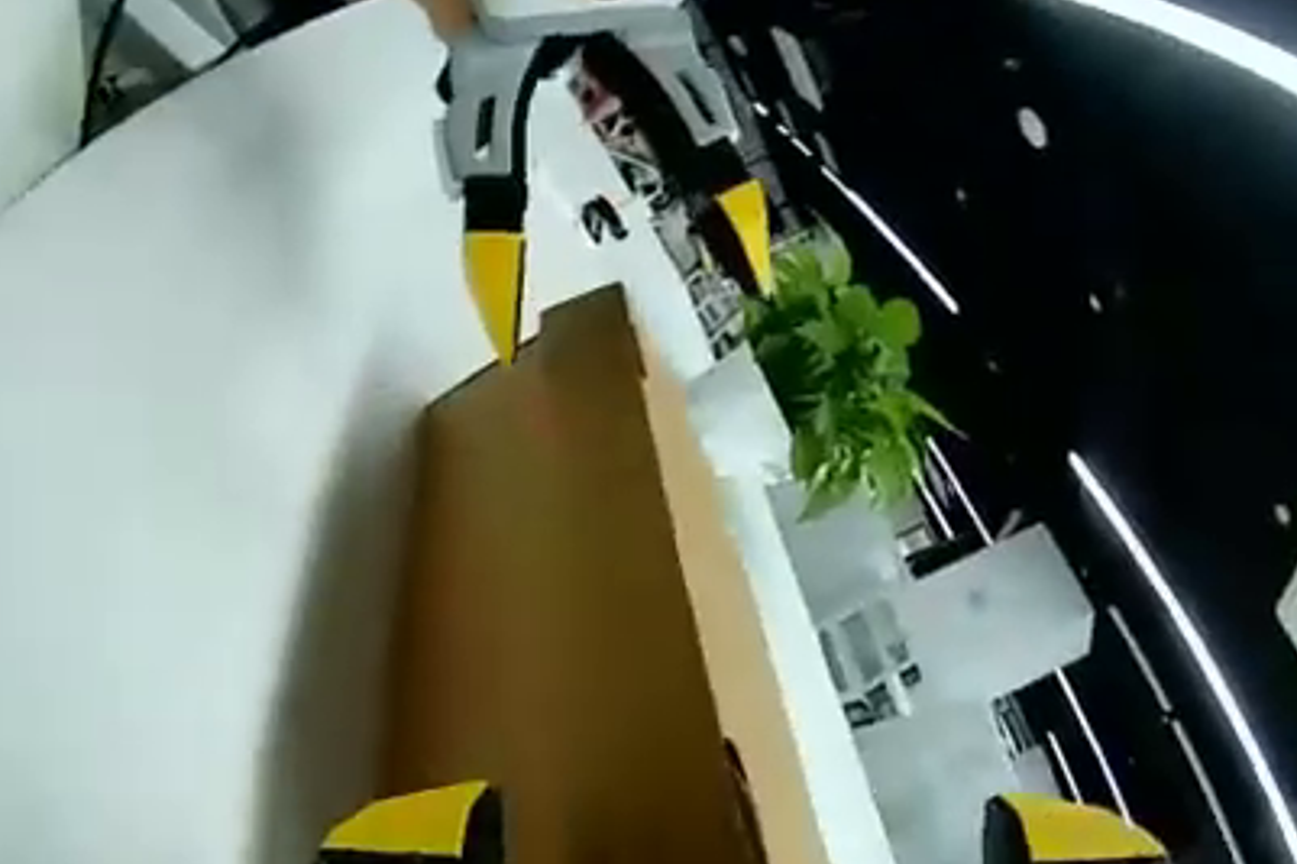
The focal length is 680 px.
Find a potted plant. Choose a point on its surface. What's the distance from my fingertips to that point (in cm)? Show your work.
Where the fingertips would meet: pixel (776, 773), depth ~ 12.8 cm
Potted plant: pixel (829, 344), depth ~ 77.8 cm
Forward = object depth - fingertip depth = 77.8 - 12.8 = 65.0 cm
Right of the fingertips ~ 11.7 cm
Down from the fingertips ~ -23.1 cm
Straight-line distance = sqrt(forward**2 + right**2 + down**2) = sqrt(65.0**2 + 11.7**2 + (-23.1)**2) = 70.0 cm
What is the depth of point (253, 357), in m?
0.19
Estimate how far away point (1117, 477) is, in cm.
377.9
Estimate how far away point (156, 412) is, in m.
0.14
